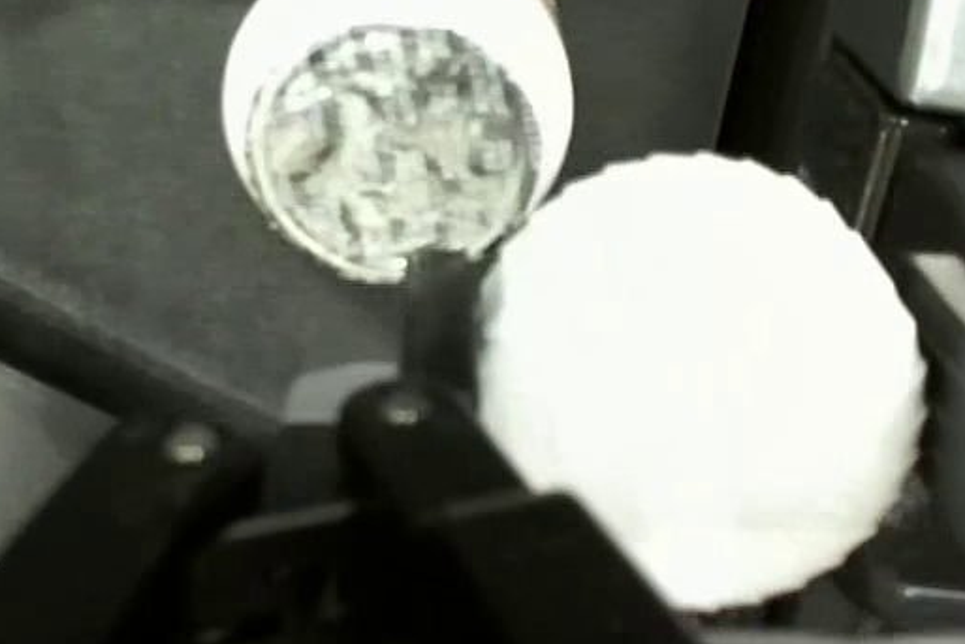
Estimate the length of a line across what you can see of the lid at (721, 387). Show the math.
Actual span ≈ 5.4 cm
Opposite edges: (542, 208), (869, 535)
Apparent span = √((869 - 542)² + (535 - 208)²) = 462 px
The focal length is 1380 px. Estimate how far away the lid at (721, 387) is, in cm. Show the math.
Distance = focal length × actual span / apparent span = 1380 × 5.4 / 462 = 16.1 cm
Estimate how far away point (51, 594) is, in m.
0.098
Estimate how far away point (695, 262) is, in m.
0.162
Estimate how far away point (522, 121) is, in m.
0.197
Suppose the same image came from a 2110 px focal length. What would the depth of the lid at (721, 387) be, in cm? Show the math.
Distance = focal length × actual span / apparent span = 2110 × 5.4 / 462 = 24.7 cm
